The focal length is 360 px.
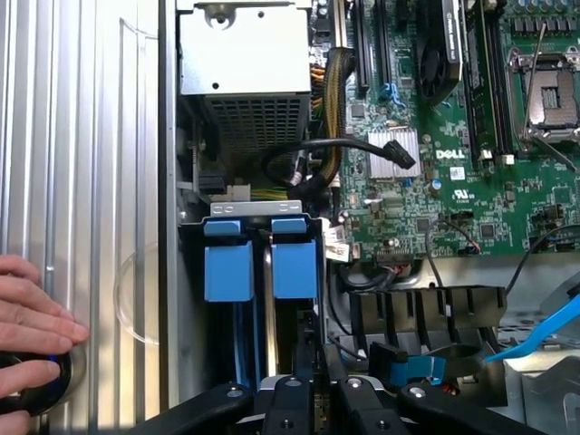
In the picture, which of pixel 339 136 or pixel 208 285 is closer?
pixel 208 285

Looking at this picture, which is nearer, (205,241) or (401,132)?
(205,241)

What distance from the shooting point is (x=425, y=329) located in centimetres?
23.2

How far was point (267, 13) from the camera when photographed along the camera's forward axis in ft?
0.577

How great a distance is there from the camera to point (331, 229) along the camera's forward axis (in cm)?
25.5

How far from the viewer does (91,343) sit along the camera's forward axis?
320 millimetres

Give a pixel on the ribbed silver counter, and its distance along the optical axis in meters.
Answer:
[91, 136], 0.342 meters

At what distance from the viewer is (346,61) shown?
24.5 cm

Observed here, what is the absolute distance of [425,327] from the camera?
23.3 cm

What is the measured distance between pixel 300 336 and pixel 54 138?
317 millimetres

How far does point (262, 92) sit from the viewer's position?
17.2cm

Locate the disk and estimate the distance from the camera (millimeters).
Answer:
[294, 263], 172 millimeters

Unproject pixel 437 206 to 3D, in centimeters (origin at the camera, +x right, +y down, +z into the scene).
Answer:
(13.3, -1.4, 32.0)

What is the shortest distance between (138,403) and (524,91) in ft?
1.505

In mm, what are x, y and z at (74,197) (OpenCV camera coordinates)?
(-203, -23, 335)

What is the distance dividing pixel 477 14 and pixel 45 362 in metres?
0.470

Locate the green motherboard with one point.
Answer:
(453, 181)

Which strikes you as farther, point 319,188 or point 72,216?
point 72,216

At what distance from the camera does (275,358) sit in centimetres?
17.3

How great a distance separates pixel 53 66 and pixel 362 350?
1.262 feet

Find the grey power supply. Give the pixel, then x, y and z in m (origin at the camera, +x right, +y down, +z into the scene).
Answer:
(240, 54), at (-0.024, -0.082, 0.173)

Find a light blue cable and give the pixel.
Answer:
[544, 329]
